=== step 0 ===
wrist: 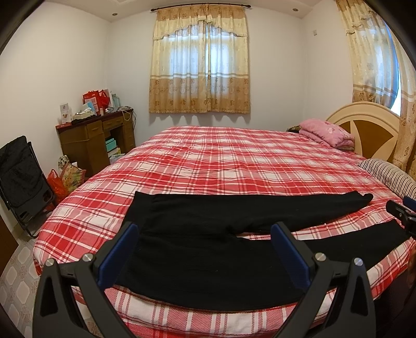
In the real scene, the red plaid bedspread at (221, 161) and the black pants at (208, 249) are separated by 464 millimeters, point to point.
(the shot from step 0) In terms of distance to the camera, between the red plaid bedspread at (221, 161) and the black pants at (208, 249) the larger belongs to the red plaid bedspread.
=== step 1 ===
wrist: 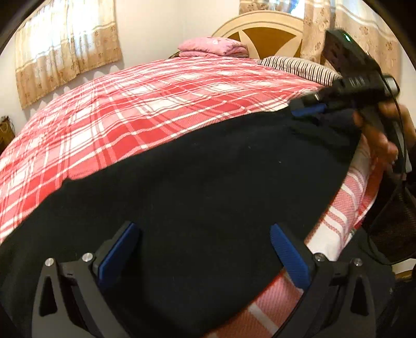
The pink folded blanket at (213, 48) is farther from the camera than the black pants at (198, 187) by 830 millimeters.
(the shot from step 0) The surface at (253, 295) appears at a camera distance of 195 millimeters.
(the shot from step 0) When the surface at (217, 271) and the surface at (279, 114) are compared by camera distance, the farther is the surface at (279, 114).
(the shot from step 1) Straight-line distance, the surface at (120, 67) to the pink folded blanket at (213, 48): 1350 millimeters.
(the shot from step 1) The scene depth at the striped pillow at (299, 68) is 630 millimeters.
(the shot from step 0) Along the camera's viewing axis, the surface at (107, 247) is 75 millimeters out.
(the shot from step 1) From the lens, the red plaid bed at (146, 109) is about 260 millimeters away.
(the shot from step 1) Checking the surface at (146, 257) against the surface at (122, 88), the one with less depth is the surface at (146, 257).
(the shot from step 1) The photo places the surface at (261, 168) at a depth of 142 millimeters.
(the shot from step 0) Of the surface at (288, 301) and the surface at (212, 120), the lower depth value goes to the surface at (288, 301).
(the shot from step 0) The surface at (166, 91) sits 2050 millimeters from the camera.
